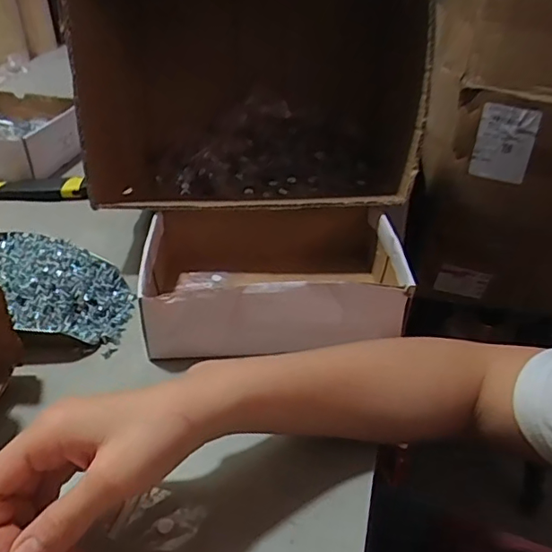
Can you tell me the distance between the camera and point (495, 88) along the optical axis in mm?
682

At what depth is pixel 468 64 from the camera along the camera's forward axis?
0.734 m

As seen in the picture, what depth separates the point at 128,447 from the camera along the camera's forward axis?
277 millimetres

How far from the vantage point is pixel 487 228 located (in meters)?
0.808

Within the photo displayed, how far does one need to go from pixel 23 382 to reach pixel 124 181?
0.264m

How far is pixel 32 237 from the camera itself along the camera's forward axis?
1.756 ft

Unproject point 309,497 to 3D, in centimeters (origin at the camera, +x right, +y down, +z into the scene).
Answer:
(2.2, 14.7, 35.6)

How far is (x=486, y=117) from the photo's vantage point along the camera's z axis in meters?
0.727

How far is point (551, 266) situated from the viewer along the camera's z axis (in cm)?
83.2

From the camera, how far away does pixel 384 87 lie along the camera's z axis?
0.705 meters

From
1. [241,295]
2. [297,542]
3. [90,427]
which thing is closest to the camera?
[90,427]

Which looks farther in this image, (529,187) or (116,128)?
(529,187)

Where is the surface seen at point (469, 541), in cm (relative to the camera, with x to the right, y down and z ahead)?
(21.1, 29.0, 58.5)

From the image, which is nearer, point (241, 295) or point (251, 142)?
point (241, 295)

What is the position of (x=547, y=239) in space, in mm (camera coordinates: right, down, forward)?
(404, -54, 799)

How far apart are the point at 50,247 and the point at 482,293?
675mm

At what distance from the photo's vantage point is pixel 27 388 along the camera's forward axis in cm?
43.8

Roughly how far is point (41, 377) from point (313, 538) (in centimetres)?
25.8

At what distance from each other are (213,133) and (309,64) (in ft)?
0.505

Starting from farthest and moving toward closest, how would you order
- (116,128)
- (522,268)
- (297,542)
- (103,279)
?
1. (522,268)
2. (116,128)
3. (103,279)
4. (297,542)

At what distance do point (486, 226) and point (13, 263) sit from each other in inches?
25.29

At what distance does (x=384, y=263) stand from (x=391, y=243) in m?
0.026

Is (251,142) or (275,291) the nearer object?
(275,291)
